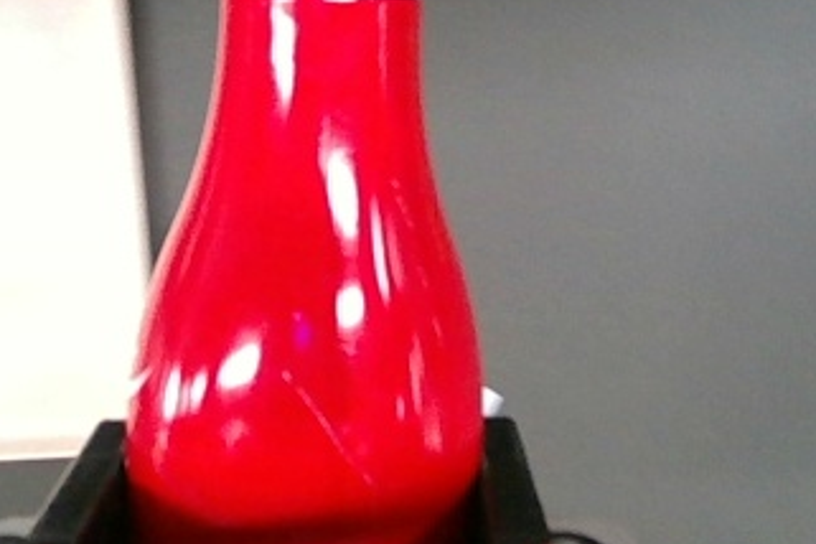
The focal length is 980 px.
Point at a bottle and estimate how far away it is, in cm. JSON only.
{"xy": [306, 423], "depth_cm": 11.8}
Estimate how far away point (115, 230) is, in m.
0.454
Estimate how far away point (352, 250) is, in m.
0.122
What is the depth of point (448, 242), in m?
0.135
